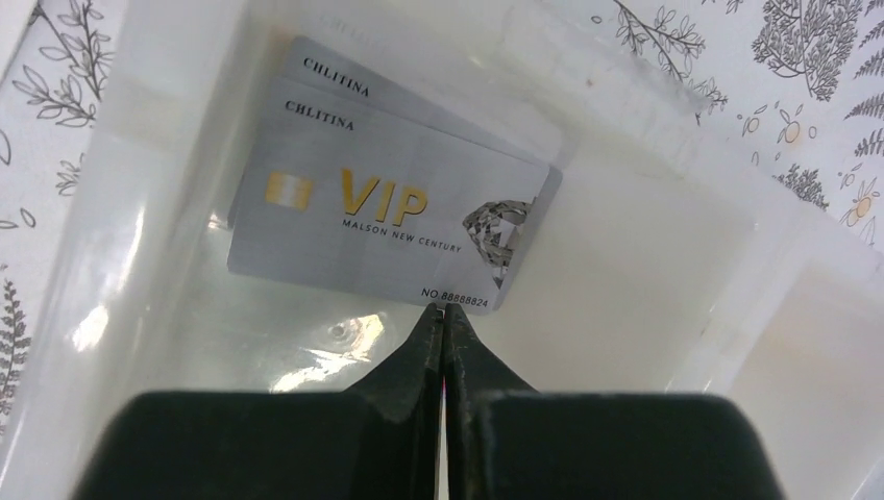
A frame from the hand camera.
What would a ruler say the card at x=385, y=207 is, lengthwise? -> 3.6 in
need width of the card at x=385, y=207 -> 2.1 in
